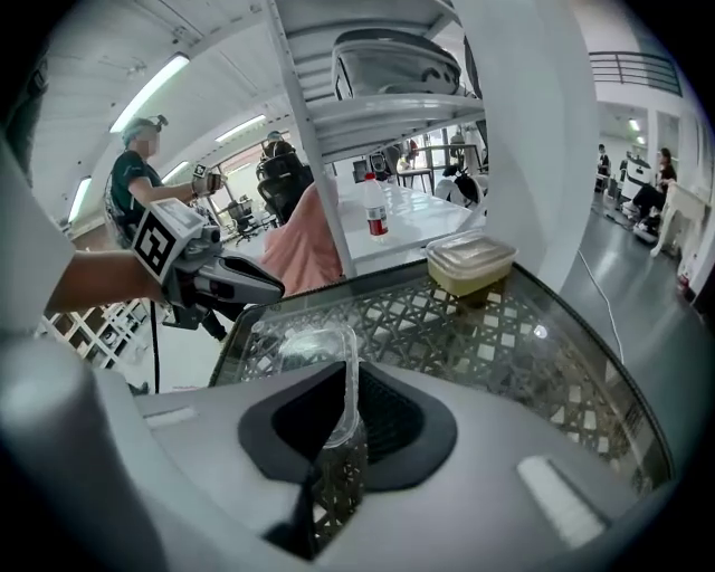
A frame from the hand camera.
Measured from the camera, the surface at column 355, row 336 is 28 centimetres away.
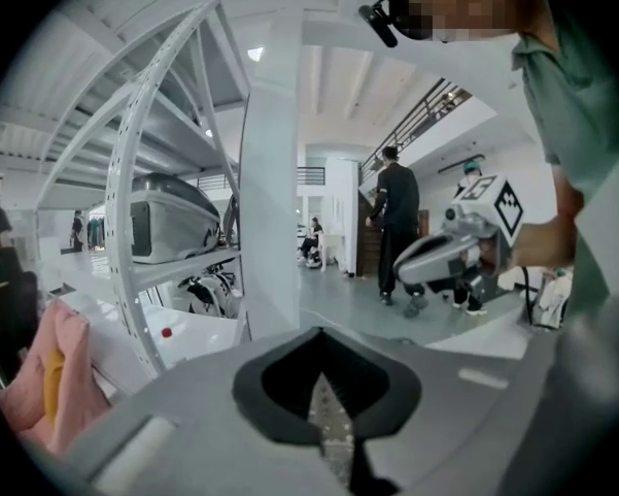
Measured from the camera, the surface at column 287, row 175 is 60 centimetres away.
